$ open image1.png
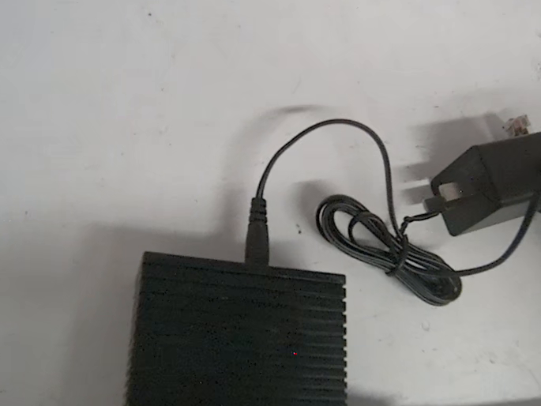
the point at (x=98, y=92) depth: 205 millimetres
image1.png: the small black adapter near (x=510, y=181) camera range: 200 millimetres
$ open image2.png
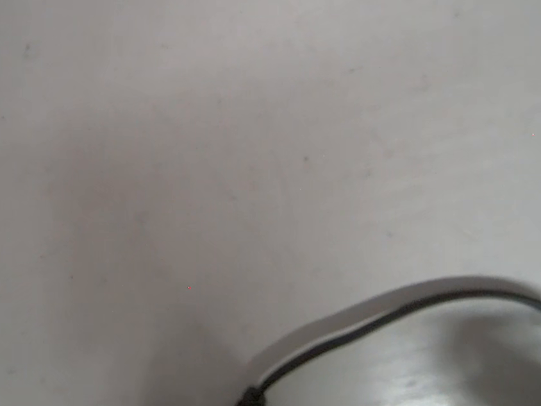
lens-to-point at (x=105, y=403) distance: 101 millimetres
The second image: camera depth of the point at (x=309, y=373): 100 millimetres
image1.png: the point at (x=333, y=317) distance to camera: 169 millimetres
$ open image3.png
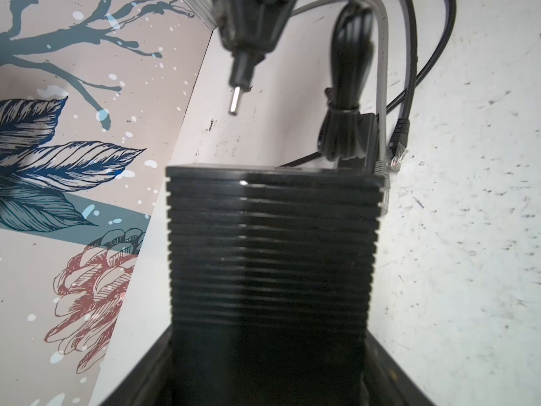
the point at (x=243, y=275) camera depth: 73 millimetres
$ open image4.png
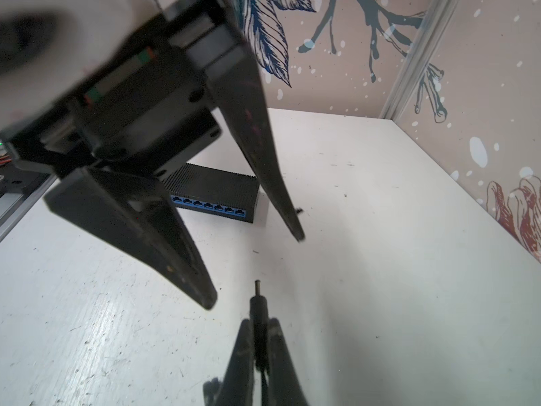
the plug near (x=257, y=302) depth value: 99 millimetres
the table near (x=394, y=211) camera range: 382 millimetres
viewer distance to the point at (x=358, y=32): 577 millimetres
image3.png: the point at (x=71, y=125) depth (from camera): 439 millimetres
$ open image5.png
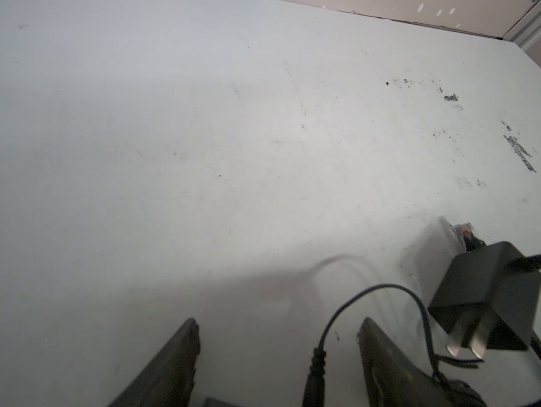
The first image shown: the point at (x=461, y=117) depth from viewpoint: 252 millimetres
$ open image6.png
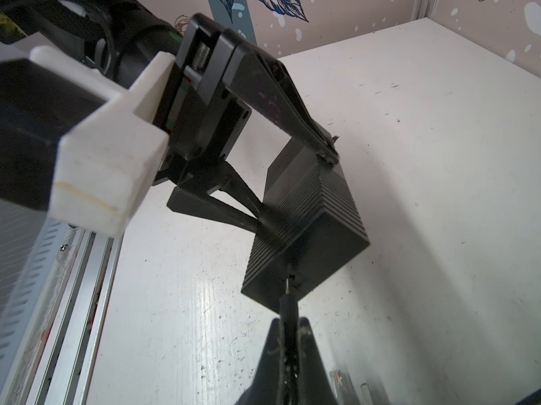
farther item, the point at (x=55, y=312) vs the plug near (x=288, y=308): the point at (x=55, y=312)
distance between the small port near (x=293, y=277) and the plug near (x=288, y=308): 18 millimetres
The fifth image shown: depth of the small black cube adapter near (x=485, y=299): 108 millimetres
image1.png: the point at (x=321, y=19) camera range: 250 millimetres
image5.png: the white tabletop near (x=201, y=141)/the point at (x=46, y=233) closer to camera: the point at (x=46, y=233)
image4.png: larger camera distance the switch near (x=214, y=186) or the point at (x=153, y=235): the switch near (x=214, y=186)
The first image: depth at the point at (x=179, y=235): 193 millimetres
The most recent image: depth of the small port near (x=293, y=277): 112 millimetres
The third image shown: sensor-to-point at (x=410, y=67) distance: 216 millimetres
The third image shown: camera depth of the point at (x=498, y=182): 159 millimetres
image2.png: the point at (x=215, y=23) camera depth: 87 millimetres
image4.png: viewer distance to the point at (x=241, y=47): 83 millimetres
